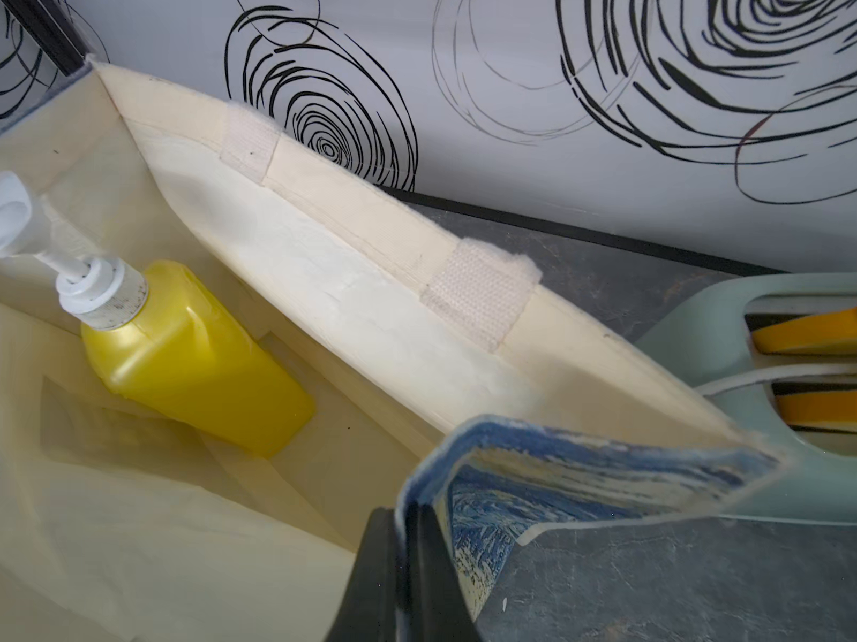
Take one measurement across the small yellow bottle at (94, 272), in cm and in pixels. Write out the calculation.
Physical size ~ 26.7 cm
Edge pixels: (0, 173), (269, 455)
Size in the image = sqrt((269 - 0)**2 + (455 - 173)**2) = 390 px
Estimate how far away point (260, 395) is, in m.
0.288
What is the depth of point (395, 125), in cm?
48.3
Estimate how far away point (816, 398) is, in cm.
18.3
